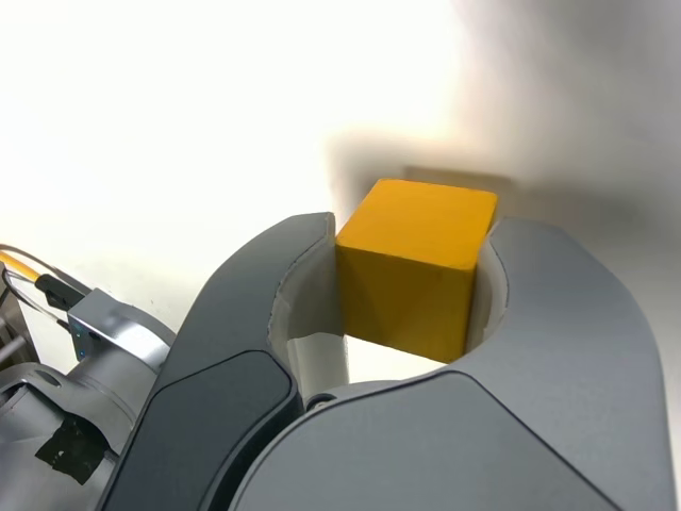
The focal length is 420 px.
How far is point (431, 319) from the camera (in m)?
0.11
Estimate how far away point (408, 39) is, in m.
0.13
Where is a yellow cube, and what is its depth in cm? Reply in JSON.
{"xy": [415, 267], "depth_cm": 10.2}
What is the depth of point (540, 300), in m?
0.07
